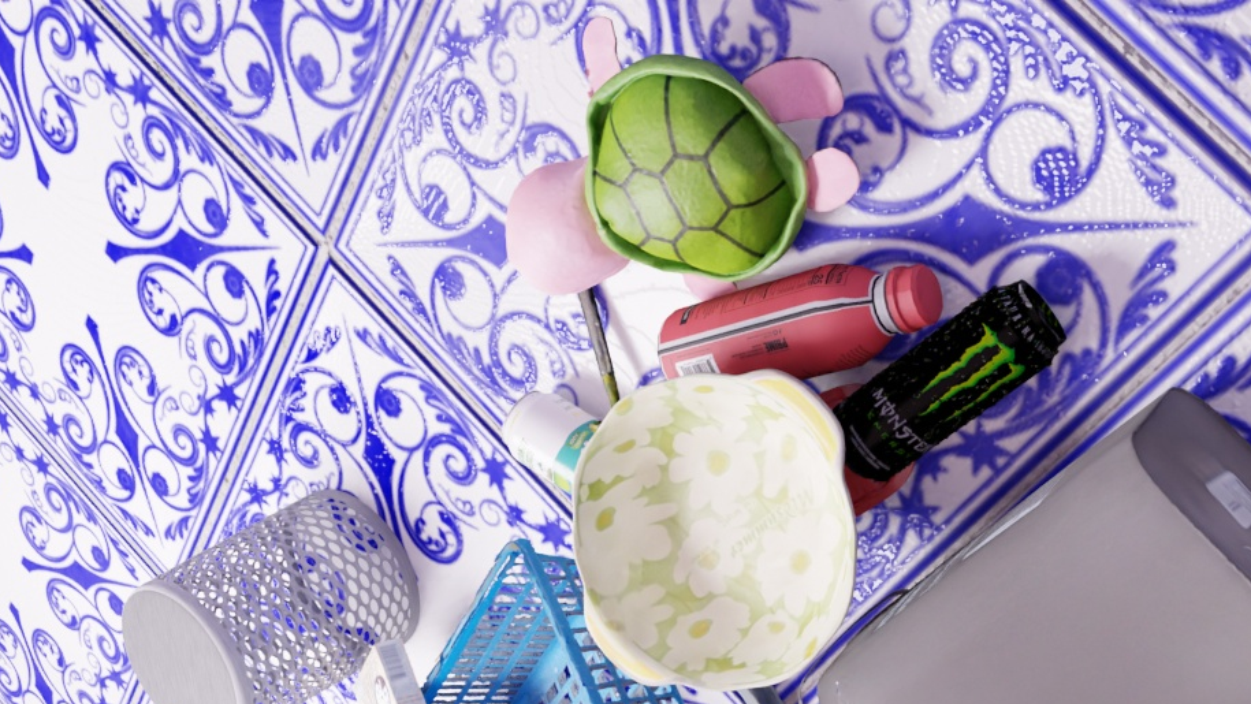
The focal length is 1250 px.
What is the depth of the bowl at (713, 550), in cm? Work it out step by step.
Edge pixels: (713, 375), (713, 691)
Actual size ≈ 18.9 cm
Size in the image = 691 - 375 = 316 px
Distance = focal length · actual size / size in the image = 1250 · 18.9 / 316 = 74.8 cm
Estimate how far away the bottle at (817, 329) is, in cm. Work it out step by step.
Edge pixels: (661, 366), (939, 287)
Actual size ≈ 17.1 cm
Size in the image = √((939 - 661)² + (366 - 287)²) = 289 px
Distance = focal length · actual size / size in the image = 1250 · 17.1 / 289 = 74.0 cm
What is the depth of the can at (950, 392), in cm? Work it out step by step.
Edge pixels: (845, 459), (1052, 309)
Actual size ≈ 14.2 cm
Size in the image = √((1052 - 845)² + (459 - 309)²) = 256 px
Distance = focal length · actual size / size in the image = 1250 · 14.2 / 256 = 69.3 cm
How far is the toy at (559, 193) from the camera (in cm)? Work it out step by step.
Edge pixels: (512, 193), (857, 191)
Actual size ≈ 20.3 cm
Size in the image = √((857 - 512)² + (193 - 191)²) = 345 px
Distance = focal length · actual size / size in the image = 1250 · 20.3 / 345 = 73.6 cm
